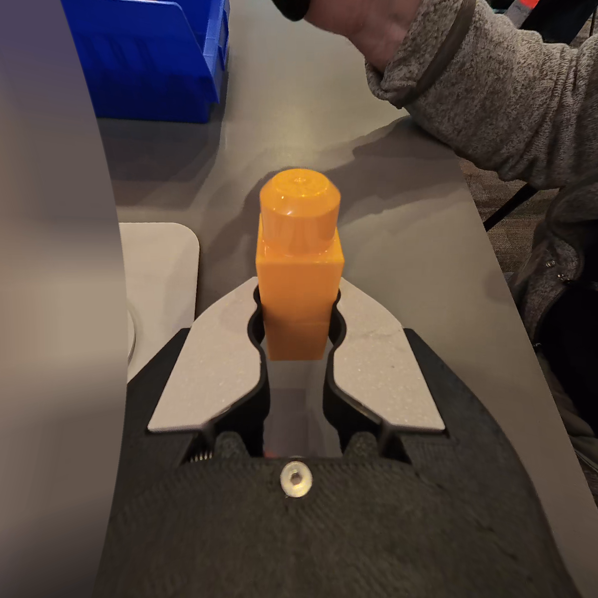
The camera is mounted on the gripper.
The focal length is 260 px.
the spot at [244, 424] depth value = 7.0 cm
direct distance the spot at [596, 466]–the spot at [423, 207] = 26.1 cm
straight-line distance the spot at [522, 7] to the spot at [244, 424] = 168.9 cm
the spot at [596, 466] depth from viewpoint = 19.8 cm
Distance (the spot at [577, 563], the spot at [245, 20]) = 69.5 cm
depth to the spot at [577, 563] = 16.9 cm
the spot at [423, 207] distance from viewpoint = 28.0 cm
